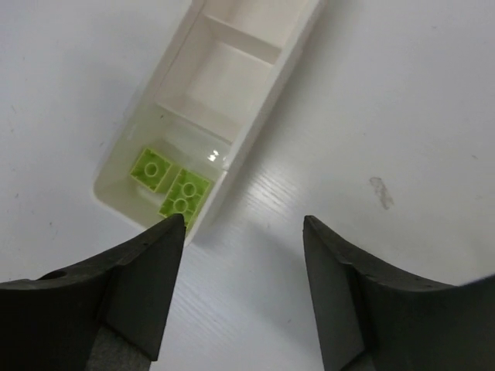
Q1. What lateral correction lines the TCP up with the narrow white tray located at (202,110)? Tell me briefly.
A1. 4.6 cm to the left, approximately.

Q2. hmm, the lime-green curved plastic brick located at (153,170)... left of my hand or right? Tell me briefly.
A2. Should be left.

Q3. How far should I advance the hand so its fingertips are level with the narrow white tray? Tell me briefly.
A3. Estimated 16.1 cm.

